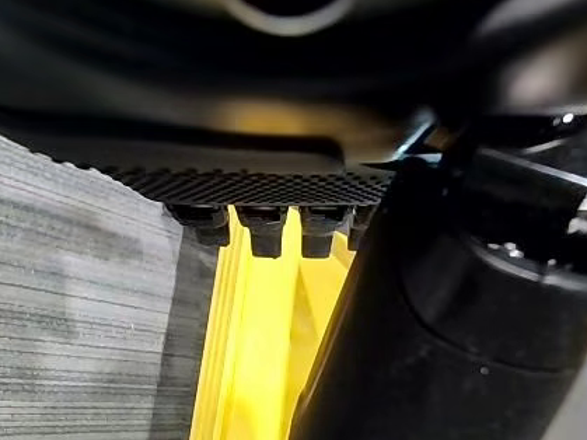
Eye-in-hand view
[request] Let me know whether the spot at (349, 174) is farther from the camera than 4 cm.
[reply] yes
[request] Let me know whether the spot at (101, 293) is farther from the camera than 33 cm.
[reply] yes
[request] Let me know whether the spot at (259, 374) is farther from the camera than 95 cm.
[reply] no
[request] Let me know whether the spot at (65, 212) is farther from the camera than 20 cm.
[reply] yes
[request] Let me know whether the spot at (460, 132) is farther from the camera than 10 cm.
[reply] no
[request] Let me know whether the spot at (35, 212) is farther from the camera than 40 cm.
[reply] yes
